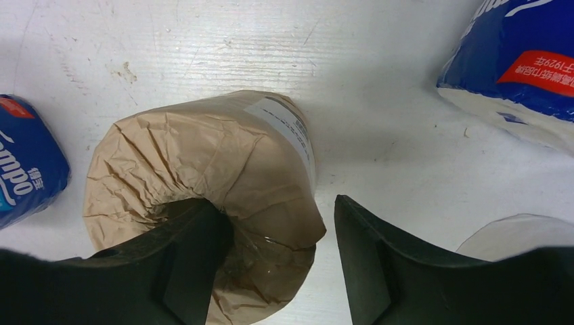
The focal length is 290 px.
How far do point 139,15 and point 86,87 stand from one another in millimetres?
72

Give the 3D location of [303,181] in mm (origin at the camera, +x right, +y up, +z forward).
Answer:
(8, -8, 120)

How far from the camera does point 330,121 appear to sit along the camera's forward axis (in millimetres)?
218

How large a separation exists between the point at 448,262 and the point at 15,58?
316 millimetres

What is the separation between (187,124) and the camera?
11.2cm

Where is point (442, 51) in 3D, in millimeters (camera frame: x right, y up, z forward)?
(107, 75, 197)

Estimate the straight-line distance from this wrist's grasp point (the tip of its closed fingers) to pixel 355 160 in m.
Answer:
0.095

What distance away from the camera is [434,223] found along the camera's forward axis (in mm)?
230

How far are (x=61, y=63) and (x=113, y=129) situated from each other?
167 millimetres

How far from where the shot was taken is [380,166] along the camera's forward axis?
0.730 feet

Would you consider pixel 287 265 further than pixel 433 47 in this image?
No

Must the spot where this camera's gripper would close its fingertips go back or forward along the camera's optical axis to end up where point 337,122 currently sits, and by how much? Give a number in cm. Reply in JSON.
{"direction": "forward", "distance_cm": 6.8}

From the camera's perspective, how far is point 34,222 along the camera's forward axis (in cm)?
27.0

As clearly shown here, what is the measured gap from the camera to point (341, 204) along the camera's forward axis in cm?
12.8

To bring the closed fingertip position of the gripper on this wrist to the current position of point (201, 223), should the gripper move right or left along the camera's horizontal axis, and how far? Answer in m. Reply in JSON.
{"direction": "left", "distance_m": 0.027}

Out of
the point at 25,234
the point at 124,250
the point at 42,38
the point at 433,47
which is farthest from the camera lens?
the point at 25,234

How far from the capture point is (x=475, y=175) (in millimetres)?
217

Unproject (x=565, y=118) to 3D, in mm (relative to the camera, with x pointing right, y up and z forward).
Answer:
(104, 16, 107)

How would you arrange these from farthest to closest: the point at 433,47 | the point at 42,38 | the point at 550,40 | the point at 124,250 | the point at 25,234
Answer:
the point at 25,234
the point at 42,38
the point at 433,47
the point at 550,40
the point at 124,250

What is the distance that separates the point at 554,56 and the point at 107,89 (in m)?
0.269

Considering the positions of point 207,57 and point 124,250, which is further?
point 207,57

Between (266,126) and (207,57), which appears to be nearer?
(266,126)

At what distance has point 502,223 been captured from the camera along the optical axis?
8.55 inches

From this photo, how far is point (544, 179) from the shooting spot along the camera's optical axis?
0.212 m

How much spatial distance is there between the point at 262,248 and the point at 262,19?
159 millimetres

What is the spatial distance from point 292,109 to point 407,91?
8.2 centimetres

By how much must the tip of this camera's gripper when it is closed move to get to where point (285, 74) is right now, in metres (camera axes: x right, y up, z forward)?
(0.004, 0.081, 0.063)
